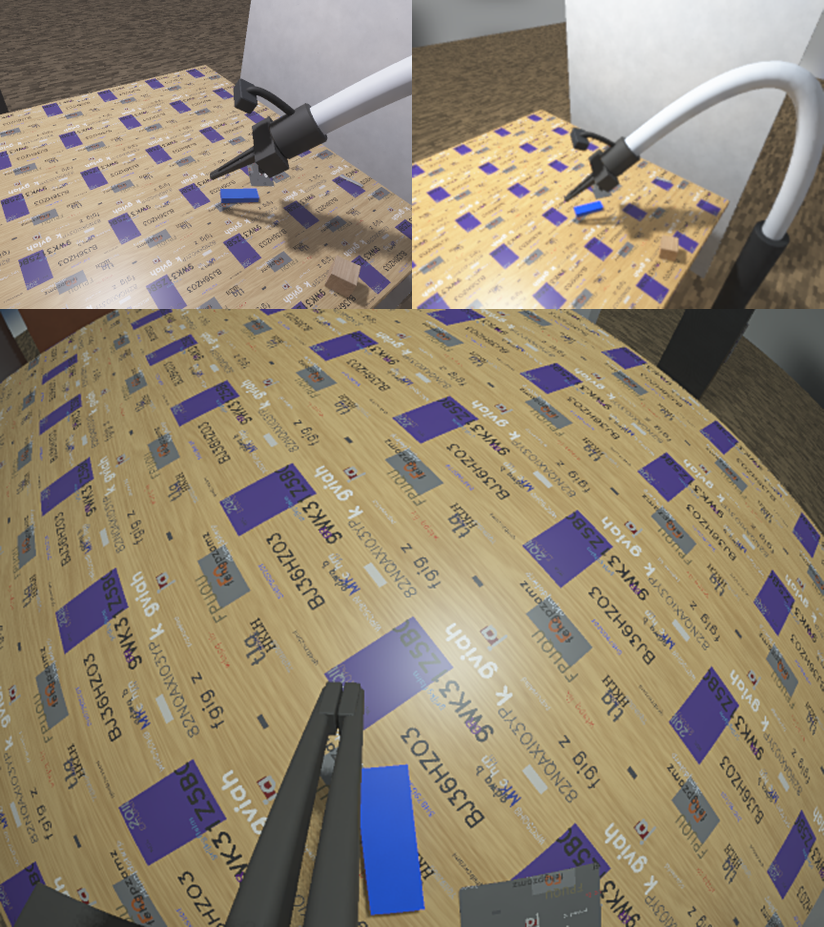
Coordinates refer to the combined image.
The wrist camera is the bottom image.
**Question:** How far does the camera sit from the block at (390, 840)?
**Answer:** ~19.4 centimeters

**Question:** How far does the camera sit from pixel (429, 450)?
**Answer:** ~32.1 centimeters

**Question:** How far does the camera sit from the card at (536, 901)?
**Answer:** ~19.4 centimeters

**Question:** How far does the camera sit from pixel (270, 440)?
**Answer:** ~31.8 centimeters

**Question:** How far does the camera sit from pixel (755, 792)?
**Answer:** ~22.1 centimeters

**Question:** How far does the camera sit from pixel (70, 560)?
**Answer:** ~26.2 centimeters

